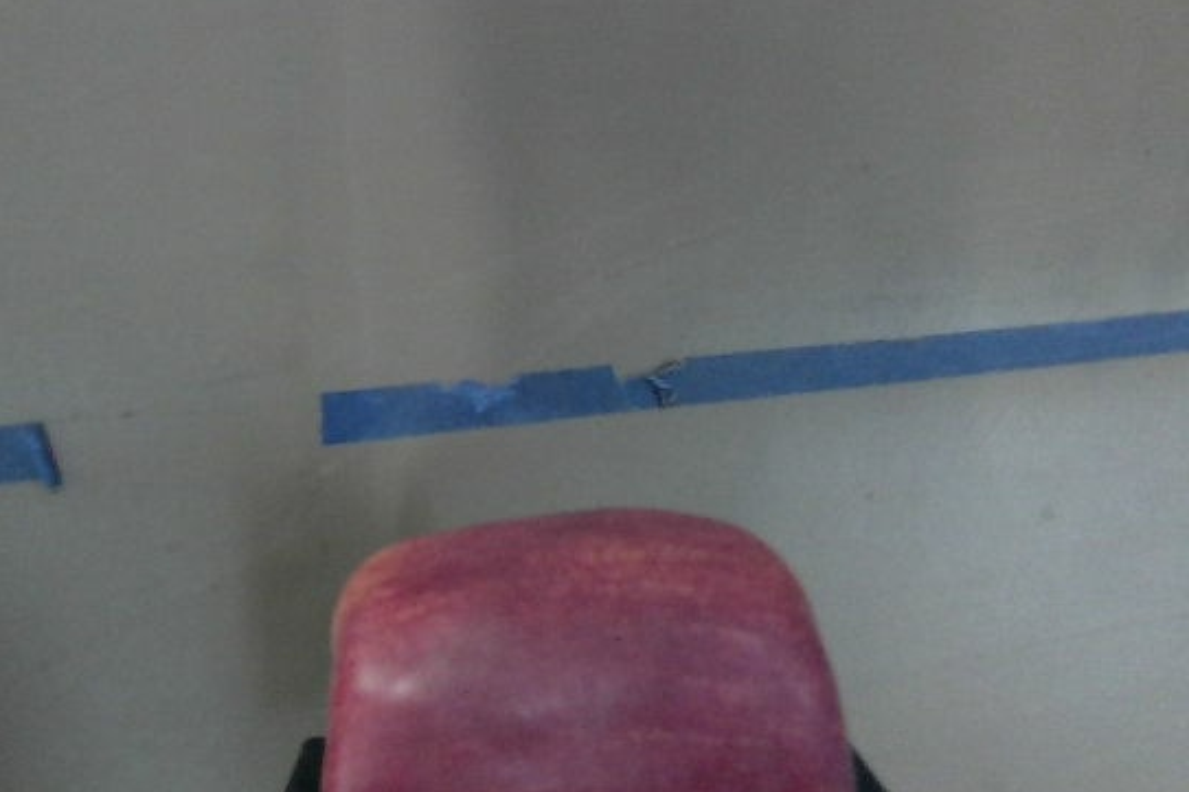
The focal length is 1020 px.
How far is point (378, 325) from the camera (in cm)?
19.5
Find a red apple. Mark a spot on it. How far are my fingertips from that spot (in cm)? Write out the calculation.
Where the fingertips would meet: at (571, 781), depth: about 16.0 cm
Red apple: at (586, 742), depth: about 13.4 cm
Ahead = object depth - fingertip depth = 13.4 - 16.0 = -2.6 cm
Right of the fingertips: about 0.0 cm
Down from the fingertips: about -1.4 cm
Straight-line distance = sqrt(ahead^2 + right^2 + down^2) = sqrt((-2.6)^2 + 0.0^2 + (-1.4)^2) = 3.0 cm
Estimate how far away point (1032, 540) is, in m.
0.244
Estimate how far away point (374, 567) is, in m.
0.159
